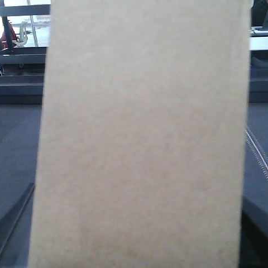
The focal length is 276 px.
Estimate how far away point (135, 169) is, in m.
0.076
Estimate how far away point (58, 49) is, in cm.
7.9
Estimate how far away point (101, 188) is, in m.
0.077
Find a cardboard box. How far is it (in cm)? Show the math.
Location: (144, 128)
Edges: (40, 128), (244, 140)
Apparent size = √((244 − 40)² + (140 − 128)²) = 204 px
Real size ≈ 5.7 cm
Distance = focal length × real size ÷ apparent size = 276 × 5.7 ÷ 204 = 7.7 cm
